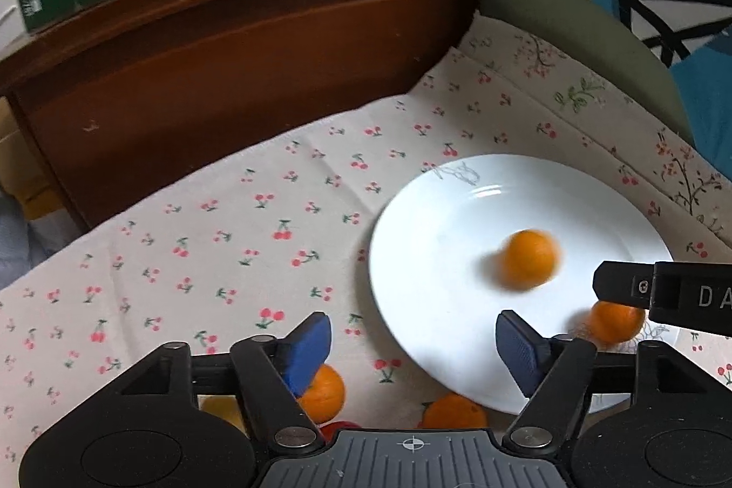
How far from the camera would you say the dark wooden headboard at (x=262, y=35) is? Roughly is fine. ~29 cm
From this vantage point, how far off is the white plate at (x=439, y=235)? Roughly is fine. ~27 cm
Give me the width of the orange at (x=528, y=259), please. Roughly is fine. ~3 cm
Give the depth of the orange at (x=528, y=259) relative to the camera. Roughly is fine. ~23 cm
